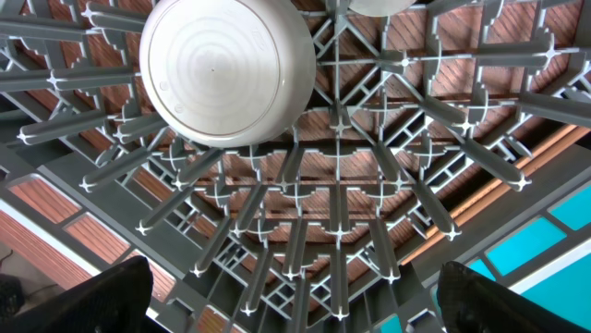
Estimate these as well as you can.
The range from the camera to the small white bowl at (222,68) is 177 millimetres.
The estimated distance from pixel (235,53) to the grey dish rack at (342,213) is 158 millimetres.
Between the small white bowl at (222,68) and pixel (68,164), the distance is 208 millimetres.
From the camera's viewpoint, the farther of the grey dish rack at (342,213) and pixel (153,191) is pixel (153,191).
